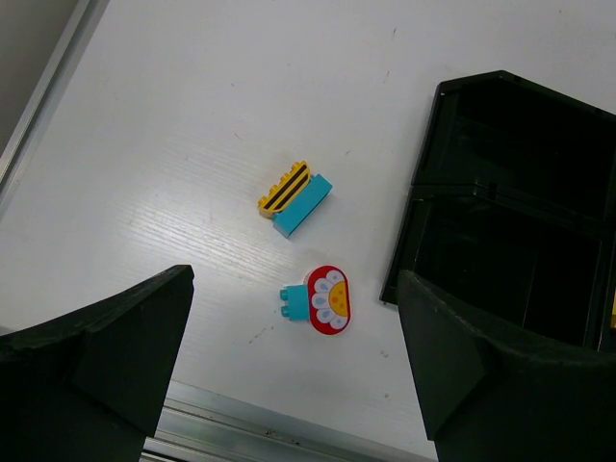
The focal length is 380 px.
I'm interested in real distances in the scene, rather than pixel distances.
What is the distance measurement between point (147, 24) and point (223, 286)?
0.29 metres

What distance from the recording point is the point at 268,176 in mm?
389

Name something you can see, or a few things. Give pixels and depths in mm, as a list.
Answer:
- white flower (330, 300): 349 mm

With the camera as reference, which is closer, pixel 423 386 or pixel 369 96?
pixel 423 386

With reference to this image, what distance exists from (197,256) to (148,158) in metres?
0.11

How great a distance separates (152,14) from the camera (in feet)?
1.30

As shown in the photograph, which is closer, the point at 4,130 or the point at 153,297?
the point at 153,297

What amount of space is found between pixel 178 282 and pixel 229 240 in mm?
242

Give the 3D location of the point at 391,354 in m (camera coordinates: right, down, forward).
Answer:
(0.084, 0.121, 0.381)

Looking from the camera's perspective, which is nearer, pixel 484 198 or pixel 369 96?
pixel 484 198

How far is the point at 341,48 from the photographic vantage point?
0.42 metres

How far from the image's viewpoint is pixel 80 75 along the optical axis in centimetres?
37.8

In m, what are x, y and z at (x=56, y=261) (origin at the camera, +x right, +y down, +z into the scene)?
(-0.236, 0.025, 0.351)

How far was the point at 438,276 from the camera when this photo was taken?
1.304 ft

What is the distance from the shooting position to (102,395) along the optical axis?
8.6cm

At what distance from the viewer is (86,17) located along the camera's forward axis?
0.39 meters

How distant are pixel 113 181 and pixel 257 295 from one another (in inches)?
7.11

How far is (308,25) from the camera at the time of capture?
1.377 ft
